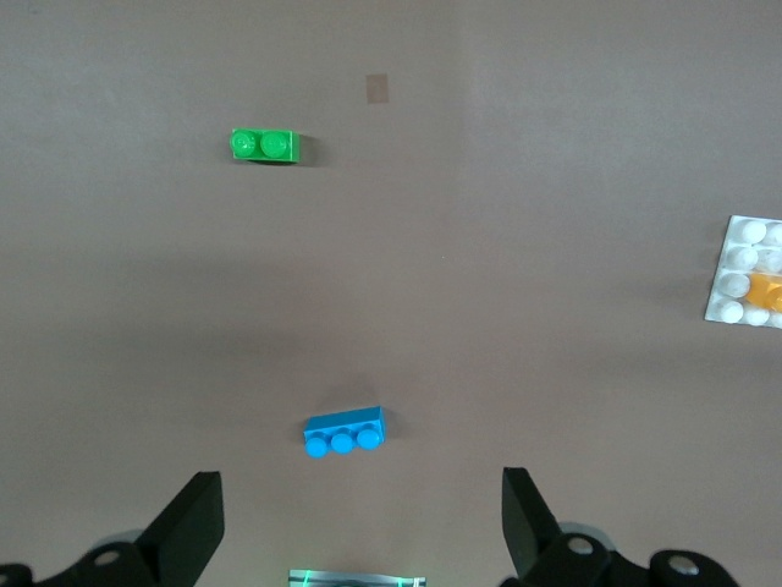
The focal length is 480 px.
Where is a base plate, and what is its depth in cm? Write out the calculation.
Location: (737, 270)
Edge pixels: (743, 323), (751, 217)
Size in the image = √((751 − 743)² + (323 − 217)²) = 106 px
True size ≈ 12.7 cm
Depth = focal length × true size / size in the image = 480 × 12.7 / 106 = 57.5 cm
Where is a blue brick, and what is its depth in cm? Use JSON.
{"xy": [343, 432], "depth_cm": 57.4}
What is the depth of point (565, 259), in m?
0.561
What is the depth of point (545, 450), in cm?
62.4
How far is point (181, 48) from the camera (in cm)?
50.9
